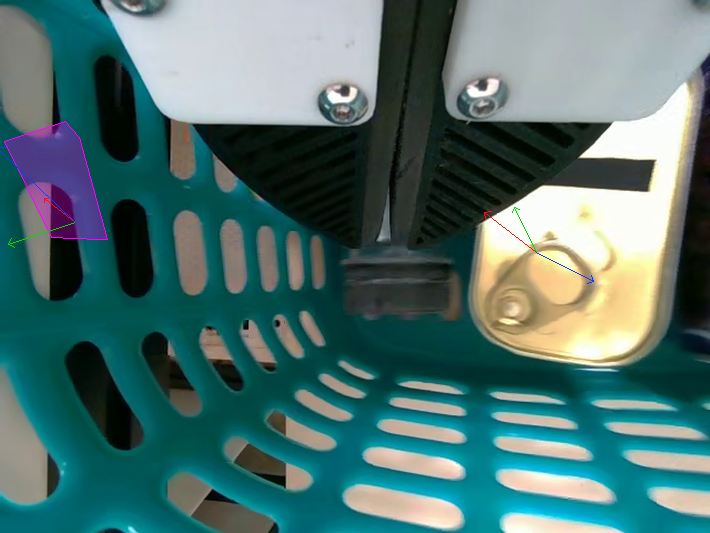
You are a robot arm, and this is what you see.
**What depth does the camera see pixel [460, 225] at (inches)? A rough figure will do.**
4 inches.

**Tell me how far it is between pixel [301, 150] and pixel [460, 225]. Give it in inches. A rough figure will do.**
2 inches.

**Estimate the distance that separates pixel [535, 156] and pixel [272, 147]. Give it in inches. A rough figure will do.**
2 inches.

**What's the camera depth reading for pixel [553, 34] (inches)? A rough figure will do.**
2 inches.

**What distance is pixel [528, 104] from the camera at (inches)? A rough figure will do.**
3 inches.

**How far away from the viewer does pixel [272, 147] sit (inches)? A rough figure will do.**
3 inches.

